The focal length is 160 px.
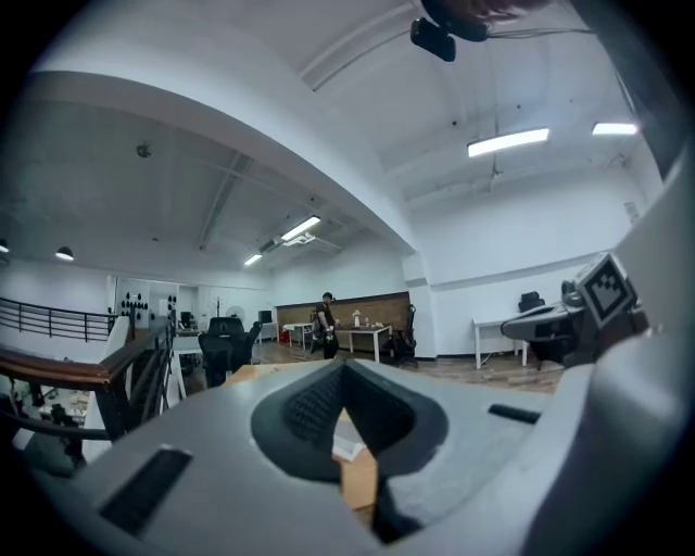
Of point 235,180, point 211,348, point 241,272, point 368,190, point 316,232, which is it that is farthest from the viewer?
point 241,272

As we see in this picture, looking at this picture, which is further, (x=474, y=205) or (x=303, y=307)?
(x=303, y=307)

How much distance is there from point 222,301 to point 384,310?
4.94 meters

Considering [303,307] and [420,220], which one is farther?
[303,307]

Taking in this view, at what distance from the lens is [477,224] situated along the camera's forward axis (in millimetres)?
2480

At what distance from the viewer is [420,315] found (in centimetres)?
294.6

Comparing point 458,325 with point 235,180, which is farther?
point 458,325

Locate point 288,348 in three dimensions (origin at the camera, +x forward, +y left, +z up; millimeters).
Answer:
(4570, 1749, -2108)

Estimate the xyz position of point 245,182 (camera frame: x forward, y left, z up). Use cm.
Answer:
(238.0, 176.1, 167.0)

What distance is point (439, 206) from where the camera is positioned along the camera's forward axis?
9.482ft

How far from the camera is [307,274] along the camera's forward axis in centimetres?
511.7

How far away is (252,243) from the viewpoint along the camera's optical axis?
4638mm

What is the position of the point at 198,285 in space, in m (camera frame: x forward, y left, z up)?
(4.000, 4.512, -0.213)

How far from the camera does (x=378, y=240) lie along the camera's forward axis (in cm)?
382.2

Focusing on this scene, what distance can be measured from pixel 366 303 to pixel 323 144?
131.73 inches

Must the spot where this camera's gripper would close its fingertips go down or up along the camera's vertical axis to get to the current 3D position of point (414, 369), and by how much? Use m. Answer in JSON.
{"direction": "down", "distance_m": 1.527}

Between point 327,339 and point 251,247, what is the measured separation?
3.98 m

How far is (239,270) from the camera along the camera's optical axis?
5.03 meters

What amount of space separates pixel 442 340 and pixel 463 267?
1.42 m

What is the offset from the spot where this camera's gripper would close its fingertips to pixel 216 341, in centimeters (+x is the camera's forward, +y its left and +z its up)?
(106.9, 115.7, -51.0)

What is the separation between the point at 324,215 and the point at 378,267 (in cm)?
168.2

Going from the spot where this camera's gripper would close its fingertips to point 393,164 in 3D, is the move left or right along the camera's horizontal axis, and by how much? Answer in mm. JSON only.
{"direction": "right", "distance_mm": 709}

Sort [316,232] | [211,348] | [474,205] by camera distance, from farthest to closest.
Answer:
[316,232]
[474,205]
[211,348]

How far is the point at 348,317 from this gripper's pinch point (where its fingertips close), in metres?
4.19

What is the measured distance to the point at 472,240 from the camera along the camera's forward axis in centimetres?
252.8

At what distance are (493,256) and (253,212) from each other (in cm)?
486.3

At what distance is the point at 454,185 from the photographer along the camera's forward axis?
240.5 centimetres
